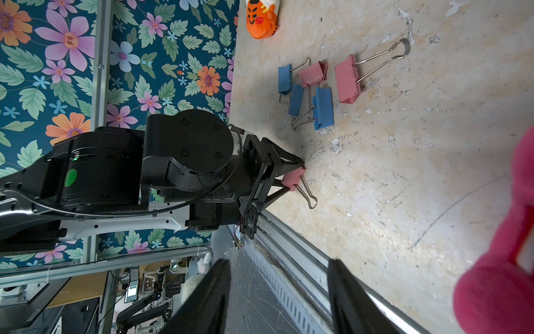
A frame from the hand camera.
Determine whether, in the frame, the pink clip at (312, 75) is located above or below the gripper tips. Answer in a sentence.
In the frame, the pink clip at (312, 75) is above the gripper tips.
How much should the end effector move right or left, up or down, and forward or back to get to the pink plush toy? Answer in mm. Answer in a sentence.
The pink plush toy is 104 millimeters right, 4 millimeters down and 8 millimeters back.
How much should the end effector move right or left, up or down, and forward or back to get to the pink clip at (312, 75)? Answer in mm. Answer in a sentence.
The pink clip at (312, 75) is 55 millimeters right, 71 millimeters up and 258 millimeters forward.
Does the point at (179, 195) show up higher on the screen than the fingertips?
Yes.
